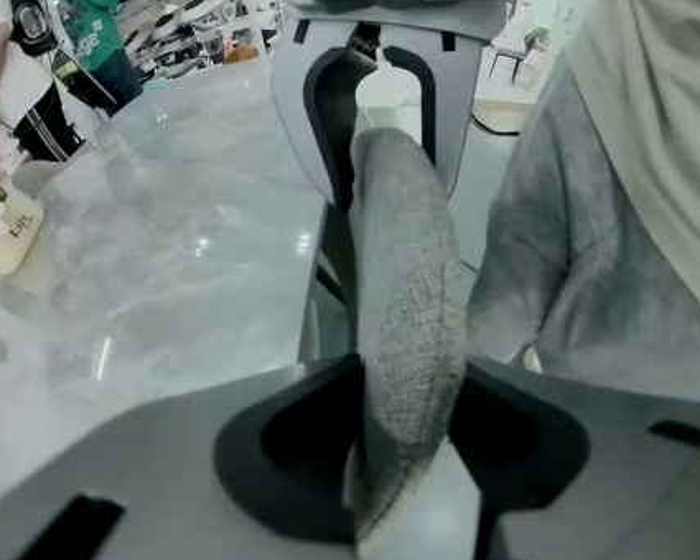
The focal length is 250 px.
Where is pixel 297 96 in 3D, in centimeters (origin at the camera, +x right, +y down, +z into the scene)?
(-3.7, -10.8, 12.7)

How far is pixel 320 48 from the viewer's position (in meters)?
0.107

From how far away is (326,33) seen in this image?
0.332 feet

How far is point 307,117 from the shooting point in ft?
0.443

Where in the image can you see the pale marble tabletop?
(162,277)

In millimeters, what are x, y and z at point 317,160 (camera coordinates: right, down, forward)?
(-24, -77, 153)

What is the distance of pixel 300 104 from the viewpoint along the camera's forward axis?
0.426ft

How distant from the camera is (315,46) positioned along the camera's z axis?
108 millimetres

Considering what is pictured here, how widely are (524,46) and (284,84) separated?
4.033 metres

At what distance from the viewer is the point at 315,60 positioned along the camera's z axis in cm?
11.2

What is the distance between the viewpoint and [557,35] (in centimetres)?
124.2

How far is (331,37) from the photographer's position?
10.2 centimetres
